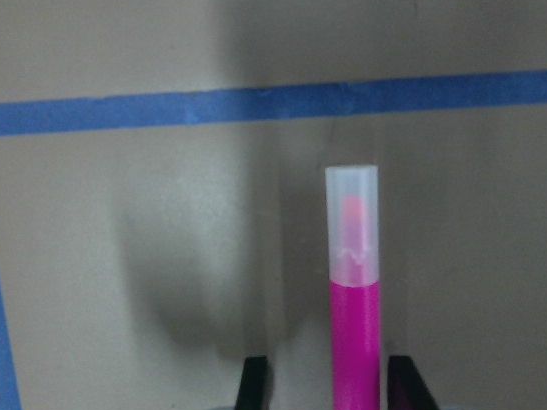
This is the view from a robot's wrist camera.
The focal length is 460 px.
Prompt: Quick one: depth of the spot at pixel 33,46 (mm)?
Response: The spot at pixel 33,46 lies at roughly 148 millimetres from the camera.

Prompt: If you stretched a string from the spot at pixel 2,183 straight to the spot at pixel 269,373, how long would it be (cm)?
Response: As the crow flies, the spot at pixel 2,183 to the spot at pixel 269,373 is 11.0 centimetres.

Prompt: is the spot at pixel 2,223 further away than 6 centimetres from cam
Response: yes

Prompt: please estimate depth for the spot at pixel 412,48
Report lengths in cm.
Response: The camera sees the spot at pixel 412,48 at a depth of 14.3 centimetres.

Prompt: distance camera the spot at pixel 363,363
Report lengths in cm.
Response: The spot at pixel 363,363 is at a depth of 14.1 centimetres.

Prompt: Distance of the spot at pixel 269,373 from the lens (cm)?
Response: The distance between the lens and the spot at pixel 269,373 is 16.2 centimetres.

